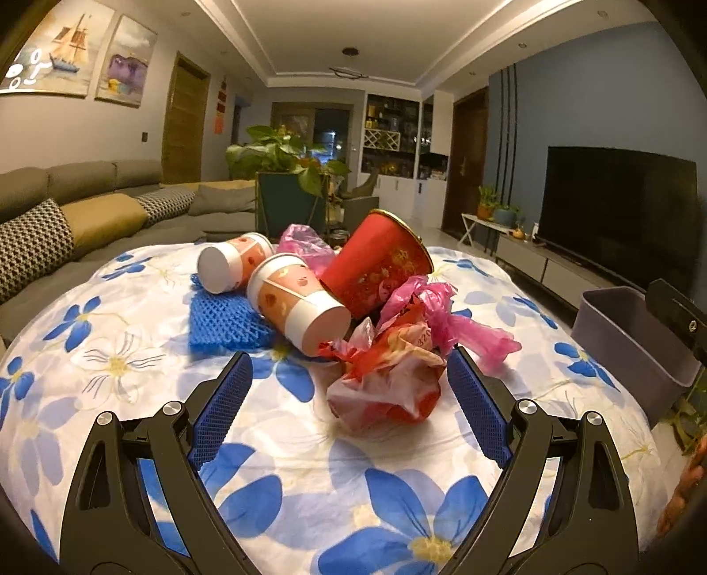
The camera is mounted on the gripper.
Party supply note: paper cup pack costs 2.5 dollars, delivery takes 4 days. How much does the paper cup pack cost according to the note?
The paper cup pack costs 2.5 dollars.

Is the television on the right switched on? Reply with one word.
No

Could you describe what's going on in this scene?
A two-jawed gripper is reaching over a cloth-covered table holding paper cups, a red tub and crumpled plastic bags. Behind it is a living room with a long sofa on the left and a television on the right. Framed pictures hang on the left wall, and leafy plants stand around the room.

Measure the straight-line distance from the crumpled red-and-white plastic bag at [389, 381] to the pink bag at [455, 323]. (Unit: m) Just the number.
0.09

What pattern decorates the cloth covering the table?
Blue flowers on white

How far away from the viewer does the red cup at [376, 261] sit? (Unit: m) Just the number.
0.22

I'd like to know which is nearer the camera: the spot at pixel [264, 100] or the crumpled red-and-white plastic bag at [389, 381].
crumpled red-and-white plastic bag at [389, 381]

